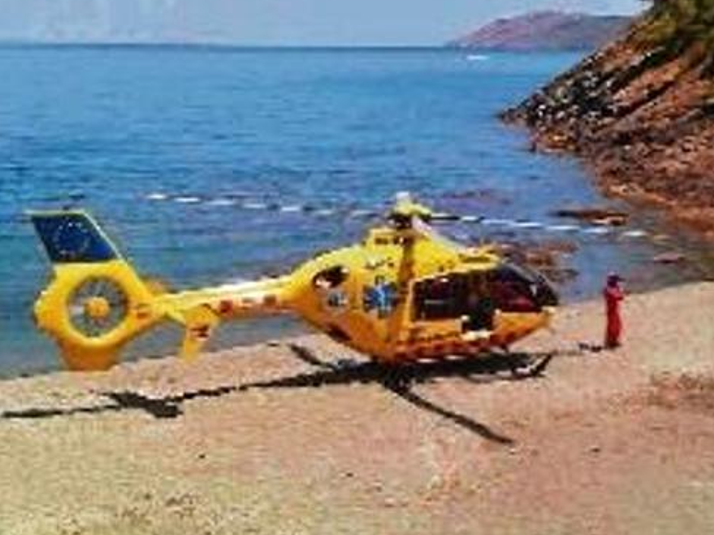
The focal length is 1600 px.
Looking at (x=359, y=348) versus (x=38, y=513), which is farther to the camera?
(x=359, y=348)

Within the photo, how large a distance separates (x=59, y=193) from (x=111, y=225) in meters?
12.1

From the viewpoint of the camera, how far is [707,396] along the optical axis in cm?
2404

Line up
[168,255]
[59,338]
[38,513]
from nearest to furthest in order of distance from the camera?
[38,513], [59,338], [168,255]

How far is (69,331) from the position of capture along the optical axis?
73.7 feet

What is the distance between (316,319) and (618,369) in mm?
5127

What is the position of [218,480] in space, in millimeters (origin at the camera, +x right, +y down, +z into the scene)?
(-1730, 2669, 20099)

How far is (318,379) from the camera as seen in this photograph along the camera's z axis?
25.5 m

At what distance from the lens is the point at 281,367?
87.8ft

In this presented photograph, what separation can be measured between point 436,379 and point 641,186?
33350mm

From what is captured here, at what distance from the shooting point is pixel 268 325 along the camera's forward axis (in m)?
34.3

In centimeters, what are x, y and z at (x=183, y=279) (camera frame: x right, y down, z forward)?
(-448, 32, 4154)

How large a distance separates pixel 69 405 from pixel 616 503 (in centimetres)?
889

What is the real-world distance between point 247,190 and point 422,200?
26.8ft

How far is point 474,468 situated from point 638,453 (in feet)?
7.53

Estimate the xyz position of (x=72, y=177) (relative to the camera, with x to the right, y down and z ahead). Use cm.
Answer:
(-1263, -400, 7161)

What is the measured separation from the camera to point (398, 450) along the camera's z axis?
21353mm

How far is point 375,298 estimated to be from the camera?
24.3 meters

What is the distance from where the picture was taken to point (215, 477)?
2023 centimetres

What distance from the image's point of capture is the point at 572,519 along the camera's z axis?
18.6 m

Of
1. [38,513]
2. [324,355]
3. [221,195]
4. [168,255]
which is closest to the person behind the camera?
[38,513]

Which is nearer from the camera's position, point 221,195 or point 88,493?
point 88,493

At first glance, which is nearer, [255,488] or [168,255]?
[255,488]
